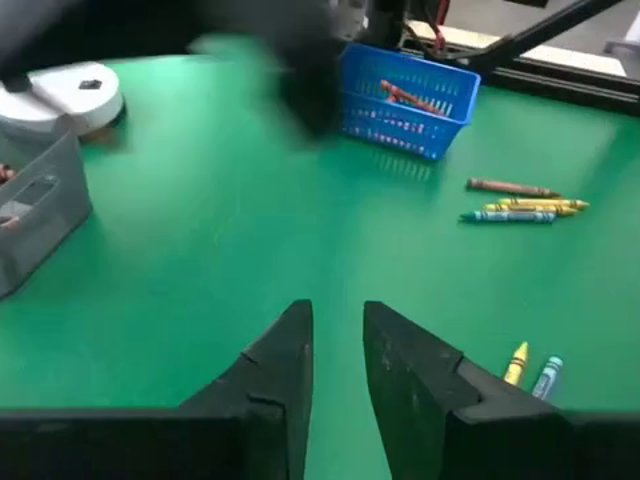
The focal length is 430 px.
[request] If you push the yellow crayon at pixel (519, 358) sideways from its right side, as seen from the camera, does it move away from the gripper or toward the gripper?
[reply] toward the gripper
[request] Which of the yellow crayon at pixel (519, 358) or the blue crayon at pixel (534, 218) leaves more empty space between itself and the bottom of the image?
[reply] the blue crayon
